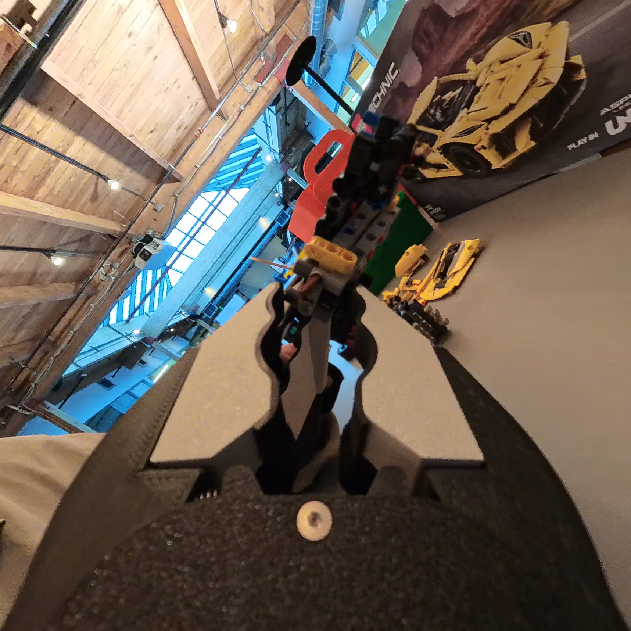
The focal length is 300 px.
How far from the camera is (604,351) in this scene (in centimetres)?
17.8

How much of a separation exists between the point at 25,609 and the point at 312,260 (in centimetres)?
12.2

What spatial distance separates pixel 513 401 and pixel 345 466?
175 mm

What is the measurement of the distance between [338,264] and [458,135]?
404 millimetres

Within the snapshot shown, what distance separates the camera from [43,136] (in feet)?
9.54

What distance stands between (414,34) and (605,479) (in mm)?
460

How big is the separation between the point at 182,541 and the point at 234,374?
4.2 cm

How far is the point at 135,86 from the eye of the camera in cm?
337.0

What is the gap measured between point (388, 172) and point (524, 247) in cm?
27.0

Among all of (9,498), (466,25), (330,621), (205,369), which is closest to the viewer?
(330,621)

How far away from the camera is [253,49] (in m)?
4.65

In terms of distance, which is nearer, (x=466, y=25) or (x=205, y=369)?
(x=205, y=369)

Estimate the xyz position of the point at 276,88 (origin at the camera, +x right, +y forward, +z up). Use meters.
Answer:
(-0.629, 4.856, 3.713)

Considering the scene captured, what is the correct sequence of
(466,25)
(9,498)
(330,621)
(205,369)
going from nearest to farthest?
(330,621) < (205,369) < (466,25) < (9,498)

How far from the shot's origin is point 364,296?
0.391 ft

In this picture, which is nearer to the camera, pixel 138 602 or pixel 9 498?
pixel 138 602

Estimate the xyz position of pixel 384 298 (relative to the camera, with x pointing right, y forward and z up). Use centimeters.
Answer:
(12.6, 53.1, 3.1)

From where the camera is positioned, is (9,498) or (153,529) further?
(9,498)

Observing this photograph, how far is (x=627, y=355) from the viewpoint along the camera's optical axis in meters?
0.17

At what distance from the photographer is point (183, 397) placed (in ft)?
0.25

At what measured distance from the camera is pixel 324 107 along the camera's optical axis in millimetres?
4984

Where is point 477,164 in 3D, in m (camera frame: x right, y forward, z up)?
(0.236, 0.425, 0.219)

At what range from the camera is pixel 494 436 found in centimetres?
6.6
